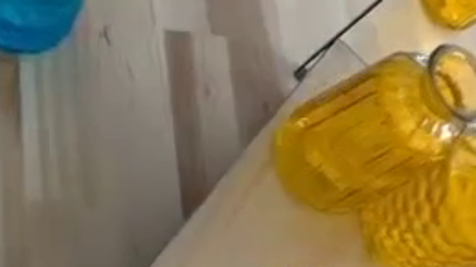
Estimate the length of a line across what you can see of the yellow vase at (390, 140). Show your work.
True size ≈ 5.4 cm
Opposite edges: (355, 76), (410, 176)
Size in the image = sqrt((410 - 355)^2 + (176 - 76)^2) = 114 px
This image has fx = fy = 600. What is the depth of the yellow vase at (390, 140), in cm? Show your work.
Distance from the camera = focal length * true size / size in the image = 600 * 5.4 / 114 = 28.4 cm
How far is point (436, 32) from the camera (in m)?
0.497
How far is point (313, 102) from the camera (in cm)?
31.5
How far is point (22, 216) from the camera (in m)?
0.311
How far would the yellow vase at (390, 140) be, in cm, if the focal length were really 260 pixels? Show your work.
Distance from the camera = focal length * true size / size in the image = 260 * 5.4 / 114 = 12.3 cm
